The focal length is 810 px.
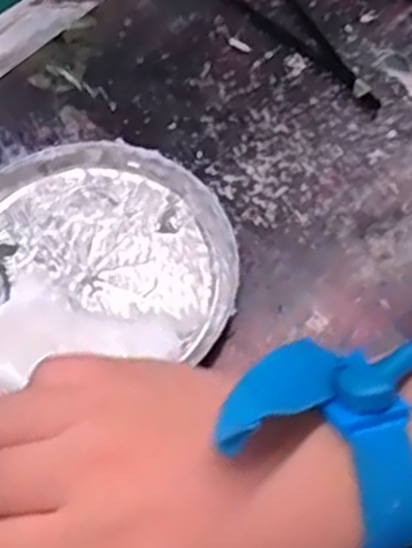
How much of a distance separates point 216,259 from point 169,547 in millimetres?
158

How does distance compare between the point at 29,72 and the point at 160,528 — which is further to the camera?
the point at 29,72

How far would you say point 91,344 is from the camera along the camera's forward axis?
1.049 feet

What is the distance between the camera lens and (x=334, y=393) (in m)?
0.24

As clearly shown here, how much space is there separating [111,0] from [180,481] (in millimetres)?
306

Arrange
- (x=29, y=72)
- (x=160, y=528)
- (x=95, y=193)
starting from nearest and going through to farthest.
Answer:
1. (x=160, y=528)
2. (x=95, y=193)
3. (x=29, y=72)

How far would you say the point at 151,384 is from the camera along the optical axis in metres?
0.25

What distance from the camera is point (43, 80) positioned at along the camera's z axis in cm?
41.7

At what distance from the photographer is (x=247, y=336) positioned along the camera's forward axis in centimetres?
34.6

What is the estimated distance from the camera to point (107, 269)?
1.181 ft

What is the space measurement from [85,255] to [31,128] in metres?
0.08

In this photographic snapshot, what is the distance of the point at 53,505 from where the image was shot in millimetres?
229

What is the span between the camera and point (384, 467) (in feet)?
0.79

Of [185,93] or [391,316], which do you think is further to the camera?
[185,93]

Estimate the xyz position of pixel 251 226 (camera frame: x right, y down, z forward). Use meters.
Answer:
(0.021, -0.022, 0.373)

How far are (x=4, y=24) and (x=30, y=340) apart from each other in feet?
0.69

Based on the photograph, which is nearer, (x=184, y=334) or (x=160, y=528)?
(x=160, y=528)

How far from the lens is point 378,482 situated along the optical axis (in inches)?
9.43

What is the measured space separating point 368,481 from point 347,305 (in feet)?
0.40

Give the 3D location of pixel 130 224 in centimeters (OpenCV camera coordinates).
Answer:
(-3.5, -2.3, 37.1)

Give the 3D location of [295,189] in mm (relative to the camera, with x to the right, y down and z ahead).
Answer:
(41, -40, 381)

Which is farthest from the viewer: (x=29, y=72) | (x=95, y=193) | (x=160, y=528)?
(x=29, y=72)

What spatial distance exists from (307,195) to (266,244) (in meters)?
0.03
